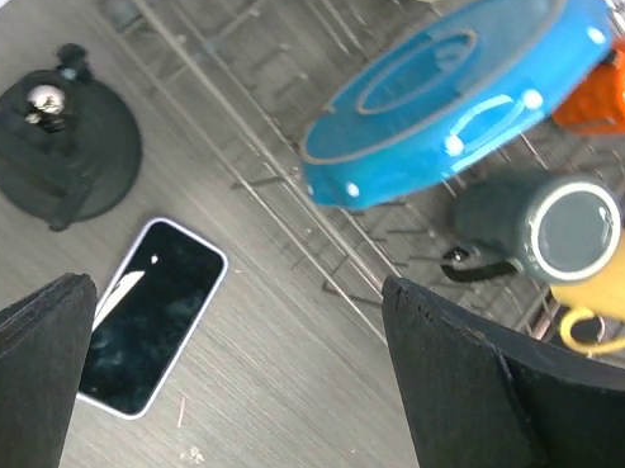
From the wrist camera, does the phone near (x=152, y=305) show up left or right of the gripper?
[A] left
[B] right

[A]

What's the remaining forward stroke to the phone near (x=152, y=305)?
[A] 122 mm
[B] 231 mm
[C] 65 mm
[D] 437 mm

[A]

